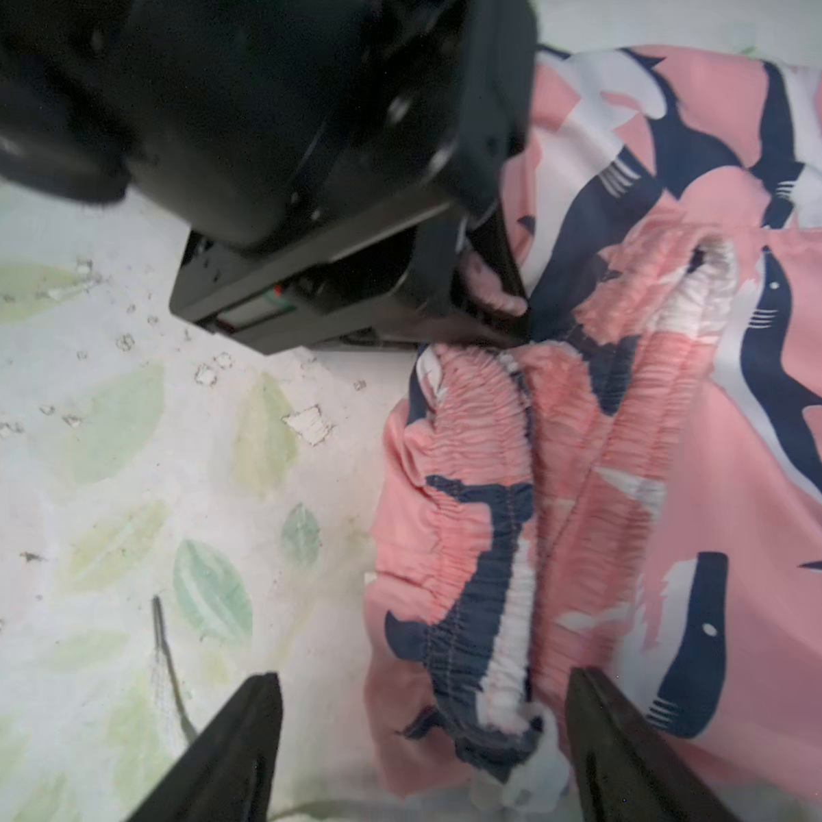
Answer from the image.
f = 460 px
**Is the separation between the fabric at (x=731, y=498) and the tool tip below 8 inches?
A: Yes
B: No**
A

